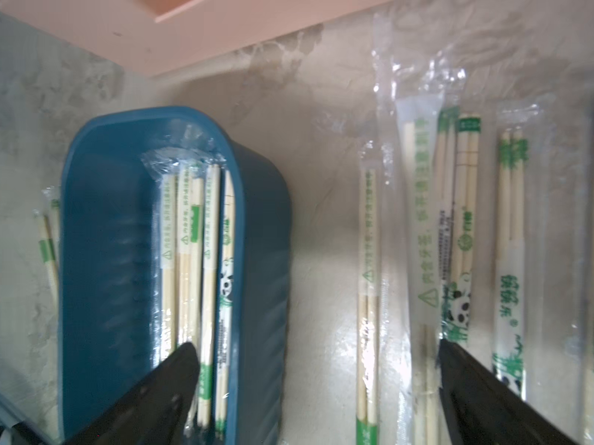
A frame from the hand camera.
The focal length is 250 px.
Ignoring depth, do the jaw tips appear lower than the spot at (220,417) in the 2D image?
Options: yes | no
no
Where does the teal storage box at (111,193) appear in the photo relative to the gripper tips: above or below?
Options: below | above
above
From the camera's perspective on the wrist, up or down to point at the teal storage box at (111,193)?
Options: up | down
up
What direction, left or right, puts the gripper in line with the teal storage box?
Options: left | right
left
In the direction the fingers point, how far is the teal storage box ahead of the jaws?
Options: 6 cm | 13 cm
13 cm
